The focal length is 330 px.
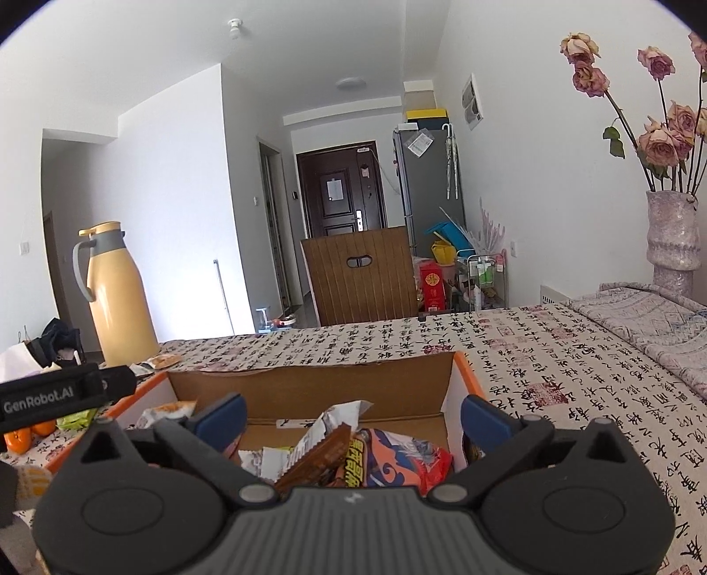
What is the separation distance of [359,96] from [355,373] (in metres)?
4.487

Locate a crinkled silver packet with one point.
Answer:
(334, 418)

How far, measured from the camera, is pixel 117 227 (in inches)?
22.26

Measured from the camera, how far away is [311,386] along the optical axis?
321 mm

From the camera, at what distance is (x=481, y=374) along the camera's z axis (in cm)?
38.8

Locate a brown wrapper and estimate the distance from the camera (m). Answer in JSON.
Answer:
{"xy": [316, 460], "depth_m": 0.165}

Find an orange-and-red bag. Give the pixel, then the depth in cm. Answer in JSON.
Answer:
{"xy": [402, 460], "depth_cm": 19.9}

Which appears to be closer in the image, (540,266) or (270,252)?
(540,266)

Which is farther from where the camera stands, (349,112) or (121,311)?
(349,112)

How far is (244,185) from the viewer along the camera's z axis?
2831 millimetres

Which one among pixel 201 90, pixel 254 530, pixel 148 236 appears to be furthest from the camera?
pixel 148 236

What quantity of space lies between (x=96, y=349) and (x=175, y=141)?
2.636 metres

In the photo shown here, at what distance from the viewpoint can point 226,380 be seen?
0.334m

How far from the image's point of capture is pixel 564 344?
42.1 cm

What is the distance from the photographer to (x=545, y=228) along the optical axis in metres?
1.259

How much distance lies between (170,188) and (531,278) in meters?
3.008

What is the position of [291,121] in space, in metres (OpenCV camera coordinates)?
(-0.903, -2.814, 4.019)

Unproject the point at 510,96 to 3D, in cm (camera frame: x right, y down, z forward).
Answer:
(78.4, -112.5, 124.1)

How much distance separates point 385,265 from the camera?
119.9 centimetres

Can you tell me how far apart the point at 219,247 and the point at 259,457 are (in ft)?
9.206
